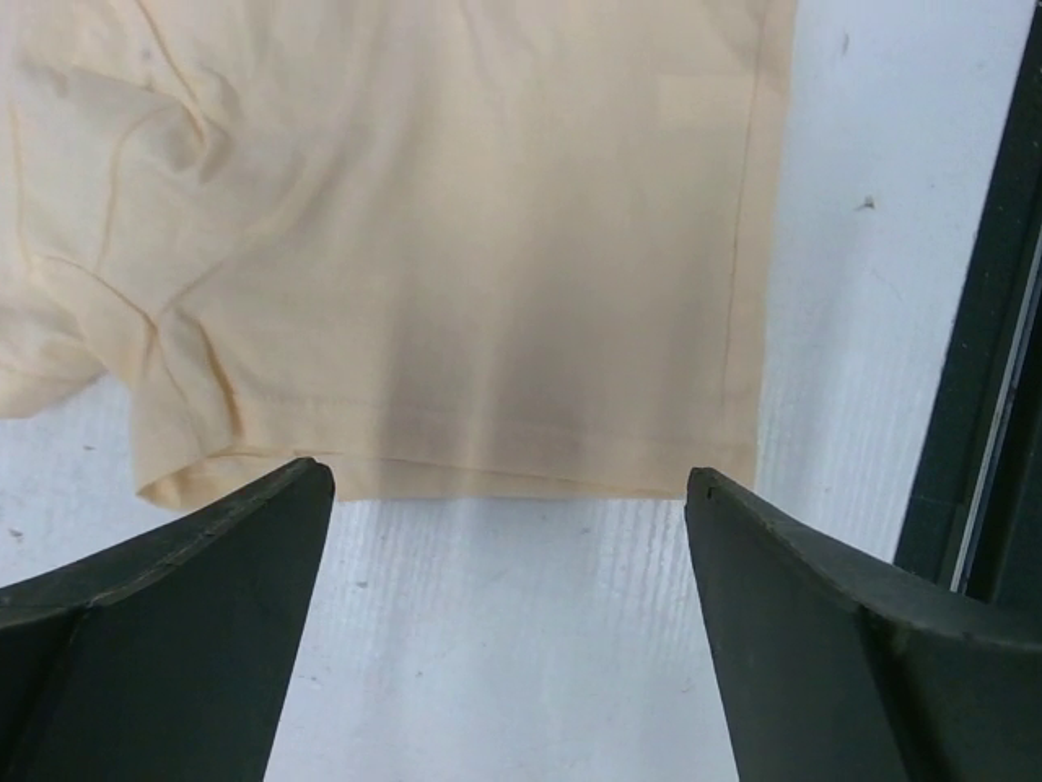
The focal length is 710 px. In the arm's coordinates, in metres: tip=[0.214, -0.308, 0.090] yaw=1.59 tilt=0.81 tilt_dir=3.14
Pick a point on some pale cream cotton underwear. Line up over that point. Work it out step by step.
Pale cream cotton underwear: at (461, 245)
Where the gripper would land: (509, 434)
Error right in the picture ≈ -0.016 m
Error up in the picture ≈ 0.060 m
Picture right, in the arm's axes = (cos(yaw), sin(yaw)) = (cos(1.59), sin(1.59)) = (-0.019, 1.000)
Picture up, in the arm's axes = (-sin(yaw), cos(yaw)) = (-1.000, -0.019)
Move = error right · picture right + error up · picture up = -0.016 · (-0.019, 1.000) + 0.060 · (-1.000, -0.019) = (-0.060, -0.017) m
Goal = tip + move = (0.214, -0.308) + (-0.060, -0.017) = (0.154, -0.325) m
Distance to move = √((-0.060)² + (-0.017)²) = 0.062 m
Lined up before moving (within 0.02 m)? 0.062 ≥ 0.02, so no
